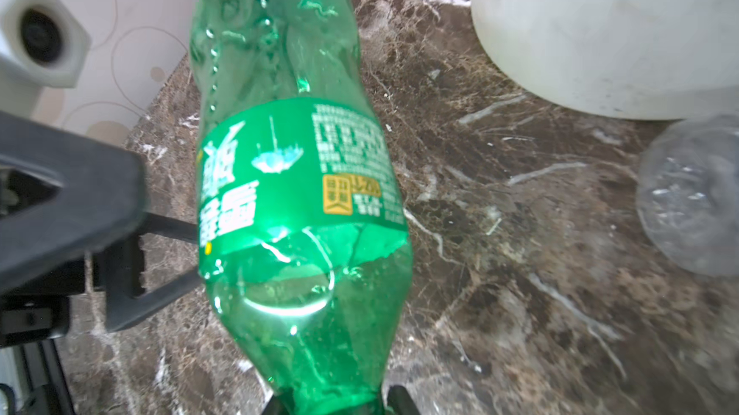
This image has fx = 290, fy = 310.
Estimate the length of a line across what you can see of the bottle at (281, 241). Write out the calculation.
True size ≈ 5.2 cm
Edges: (199, 245), (408, 237)
Apparent size = √((408 - 199)² + (245 - 237)²) = 209 px
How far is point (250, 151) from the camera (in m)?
0.067
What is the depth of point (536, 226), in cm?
16.9
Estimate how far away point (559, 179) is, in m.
0.170
